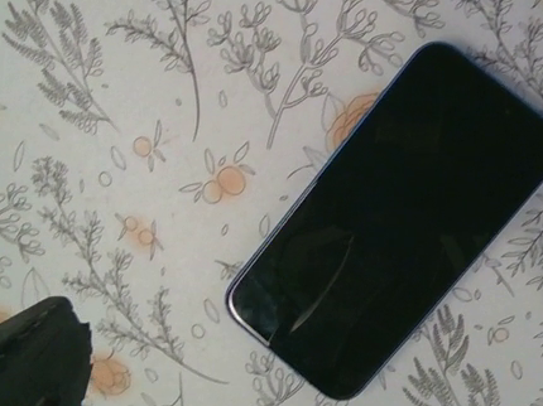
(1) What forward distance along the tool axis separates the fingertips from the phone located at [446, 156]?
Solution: ~121mm.
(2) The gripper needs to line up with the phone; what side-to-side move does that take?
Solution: Right 39mm.
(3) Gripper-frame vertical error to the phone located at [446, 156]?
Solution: Down 31mm.
